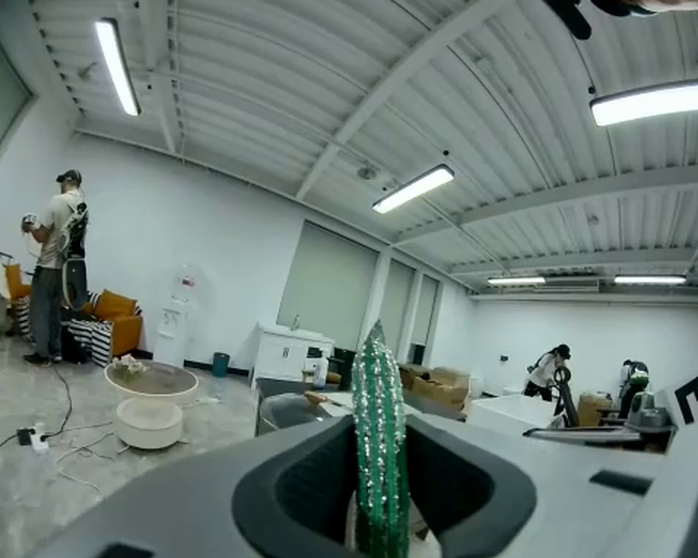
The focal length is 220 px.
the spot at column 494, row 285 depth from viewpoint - 450.5 centimeters
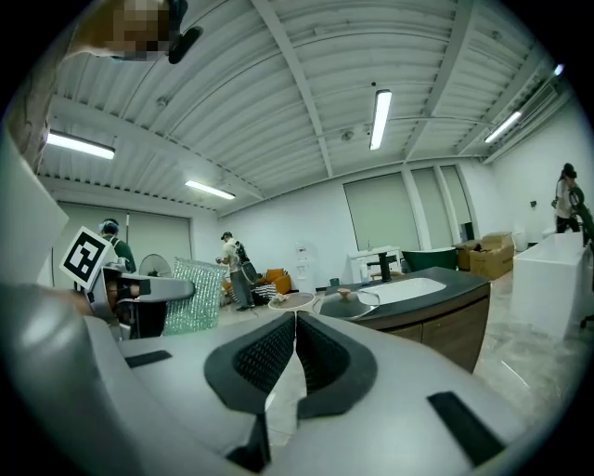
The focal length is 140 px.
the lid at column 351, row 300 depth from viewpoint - 61.1 centimeters
